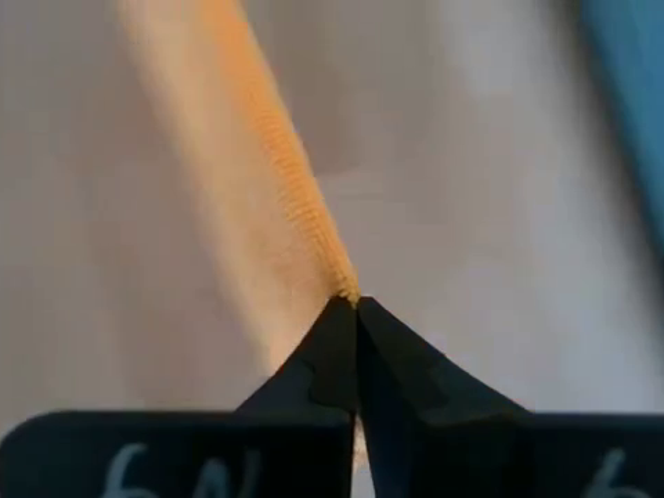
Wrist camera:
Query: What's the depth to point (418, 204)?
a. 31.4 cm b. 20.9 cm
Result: a
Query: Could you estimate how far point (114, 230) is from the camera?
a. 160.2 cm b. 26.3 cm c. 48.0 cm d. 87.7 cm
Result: b
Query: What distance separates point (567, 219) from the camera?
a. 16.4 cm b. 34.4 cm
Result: b
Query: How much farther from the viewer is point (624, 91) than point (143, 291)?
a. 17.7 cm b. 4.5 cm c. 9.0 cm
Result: c
